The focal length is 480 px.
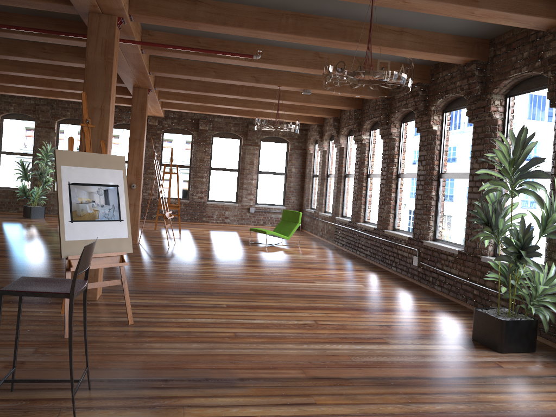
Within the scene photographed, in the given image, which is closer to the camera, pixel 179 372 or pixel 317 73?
pixel 179 372

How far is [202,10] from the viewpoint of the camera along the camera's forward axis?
17.5 feet

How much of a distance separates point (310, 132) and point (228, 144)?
2.53 m

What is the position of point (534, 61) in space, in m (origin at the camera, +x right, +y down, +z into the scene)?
(2.77, -1.36, 5.21)

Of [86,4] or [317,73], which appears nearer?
[86,4]

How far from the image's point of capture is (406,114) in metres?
8.61

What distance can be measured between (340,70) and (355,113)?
6.42 m

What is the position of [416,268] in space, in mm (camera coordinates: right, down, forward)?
(2175, 1289, 7540)

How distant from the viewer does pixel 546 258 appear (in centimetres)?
494

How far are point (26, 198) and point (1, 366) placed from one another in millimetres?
11531

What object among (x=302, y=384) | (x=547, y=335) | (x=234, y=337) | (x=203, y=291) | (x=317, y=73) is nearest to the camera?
(x=302, y=384)

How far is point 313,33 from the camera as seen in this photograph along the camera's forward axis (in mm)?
5591

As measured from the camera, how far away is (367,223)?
10.1 metres

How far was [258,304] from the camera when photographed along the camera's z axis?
553 cm

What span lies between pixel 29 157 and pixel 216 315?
1113 centimetres

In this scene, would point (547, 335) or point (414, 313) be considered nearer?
point (547, 335)

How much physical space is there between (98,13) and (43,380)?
3811 millimetres

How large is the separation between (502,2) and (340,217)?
25.1ft

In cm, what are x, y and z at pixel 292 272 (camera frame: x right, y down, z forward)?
(24, 138, 765)

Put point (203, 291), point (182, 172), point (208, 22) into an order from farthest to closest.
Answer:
point (182, 172) → point (203, 291) → point (208, 22)

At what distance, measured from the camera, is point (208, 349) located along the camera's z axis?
3.95 m

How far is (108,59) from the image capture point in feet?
17.0

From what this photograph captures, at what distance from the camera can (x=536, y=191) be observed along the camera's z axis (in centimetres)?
422
